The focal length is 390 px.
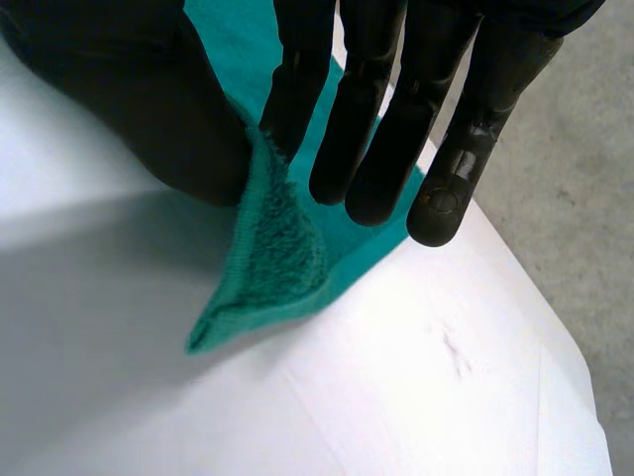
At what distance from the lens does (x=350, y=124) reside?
13.7cm

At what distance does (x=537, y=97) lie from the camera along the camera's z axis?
55.7 centimetres

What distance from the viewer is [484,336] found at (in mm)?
357

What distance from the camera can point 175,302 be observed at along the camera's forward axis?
159 millimetres

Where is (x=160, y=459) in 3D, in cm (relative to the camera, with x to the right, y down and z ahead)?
(-5.0, 7.3, 12.6)

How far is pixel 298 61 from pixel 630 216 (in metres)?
0.600

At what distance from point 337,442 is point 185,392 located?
78 mm

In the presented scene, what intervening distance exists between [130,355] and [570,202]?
62.4 centimetres

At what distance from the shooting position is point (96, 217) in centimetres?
15.5

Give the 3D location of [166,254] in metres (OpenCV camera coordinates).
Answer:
(-0.064, 0.008, 0.169)

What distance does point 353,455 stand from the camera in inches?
7.14

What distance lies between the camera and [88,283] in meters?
0.139

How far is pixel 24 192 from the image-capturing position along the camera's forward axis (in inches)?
5.51

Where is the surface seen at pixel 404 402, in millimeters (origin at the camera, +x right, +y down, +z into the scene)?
(53, 98, 228)

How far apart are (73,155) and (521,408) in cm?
37.3

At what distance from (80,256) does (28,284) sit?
0.020 meters

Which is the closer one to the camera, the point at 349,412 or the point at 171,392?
the point at 171,392

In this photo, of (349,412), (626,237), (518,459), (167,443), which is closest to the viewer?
(167,443)

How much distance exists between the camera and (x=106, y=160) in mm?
173

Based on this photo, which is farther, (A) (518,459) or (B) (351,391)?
(A) (518,459)

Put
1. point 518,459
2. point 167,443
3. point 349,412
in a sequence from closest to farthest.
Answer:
point 167,443 → point 349,412 → point 518,459

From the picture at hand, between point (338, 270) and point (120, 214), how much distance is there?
12.9 centimetres

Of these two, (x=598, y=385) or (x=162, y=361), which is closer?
(x=162, y=361)
